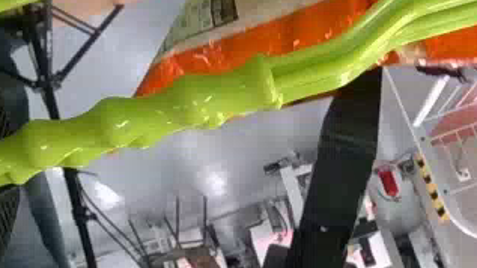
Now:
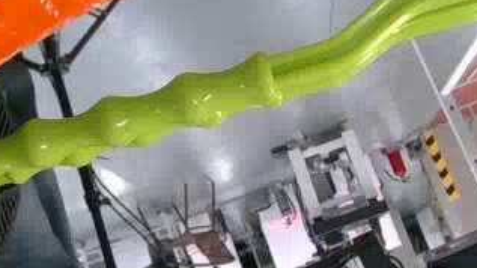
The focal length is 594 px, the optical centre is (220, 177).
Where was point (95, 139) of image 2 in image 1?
moved
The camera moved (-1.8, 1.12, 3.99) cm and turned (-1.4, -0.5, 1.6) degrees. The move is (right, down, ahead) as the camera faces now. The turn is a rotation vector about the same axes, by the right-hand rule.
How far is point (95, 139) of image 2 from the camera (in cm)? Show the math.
Same point in image 1: it moved, so can't triangulate
Depth: about 15.6 cm
